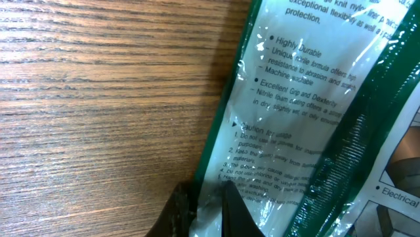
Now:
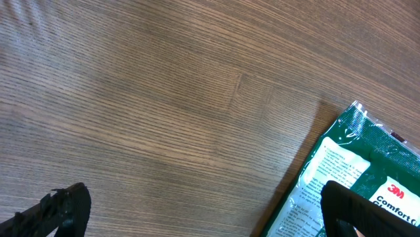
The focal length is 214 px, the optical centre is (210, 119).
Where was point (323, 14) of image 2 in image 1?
out of view
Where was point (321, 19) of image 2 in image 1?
out of view
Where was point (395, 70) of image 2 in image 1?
out of view
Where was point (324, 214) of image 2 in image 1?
on the gripper
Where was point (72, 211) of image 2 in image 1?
on the gripper
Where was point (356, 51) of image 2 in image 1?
out of view
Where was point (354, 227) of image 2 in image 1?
on the gripper
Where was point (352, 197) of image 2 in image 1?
on the gripper
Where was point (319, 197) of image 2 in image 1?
on the gripper
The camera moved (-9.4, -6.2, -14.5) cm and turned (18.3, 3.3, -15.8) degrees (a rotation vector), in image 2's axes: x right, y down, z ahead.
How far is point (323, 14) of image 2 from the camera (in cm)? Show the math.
Same point in image 1: out of view, so can't triangulate
Depth ≈ 22.3 cm
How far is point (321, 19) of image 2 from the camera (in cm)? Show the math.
Same point in image 1: out of view, so can't triangulate
Depth ≈ 22.3 cm
